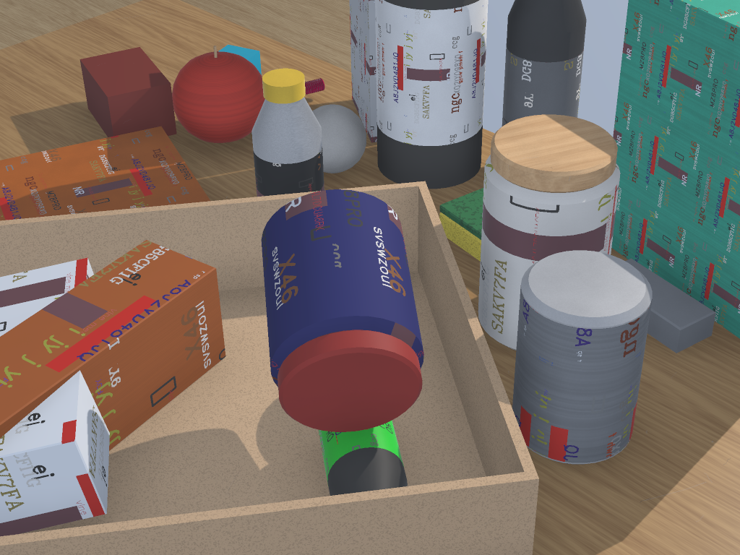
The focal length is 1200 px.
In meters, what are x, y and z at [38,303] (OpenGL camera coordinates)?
(-0.205, -0.016, -0.740)

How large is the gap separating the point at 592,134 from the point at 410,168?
0.798ft

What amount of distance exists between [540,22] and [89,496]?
48.2 cm

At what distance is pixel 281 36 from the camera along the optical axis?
3.235 meters

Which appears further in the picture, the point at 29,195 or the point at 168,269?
the point at 29,195

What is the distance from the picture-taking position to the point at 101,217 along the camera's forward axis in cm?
81.4

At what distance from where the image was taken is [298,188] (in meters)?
0.868

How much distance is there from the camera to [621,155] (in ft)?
2.823

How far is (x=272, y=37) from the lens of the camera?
322.8 cm

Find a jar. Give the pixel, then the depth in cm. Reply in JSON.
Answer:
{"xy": [541, 206], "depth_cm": 72.9}

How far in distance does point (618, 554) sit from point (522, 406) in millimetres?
104

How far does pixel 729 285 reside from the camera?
803 millimetres

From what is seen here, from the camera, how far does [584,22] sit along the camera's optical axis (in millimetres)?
908

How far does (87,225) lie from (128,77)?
0.894ft

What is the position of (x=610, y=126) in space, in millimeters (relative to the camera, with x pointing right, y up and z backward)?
(283, 178, -1407)

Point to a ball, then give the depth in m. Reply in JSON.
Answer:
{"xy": [340, 137], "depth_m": 0.968}

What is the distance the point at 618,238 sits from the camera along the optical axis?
0.893m

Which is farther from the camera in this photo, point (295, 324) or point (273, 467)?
point (273, 467)

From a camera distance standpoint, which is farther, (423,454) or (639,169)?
(639,169)
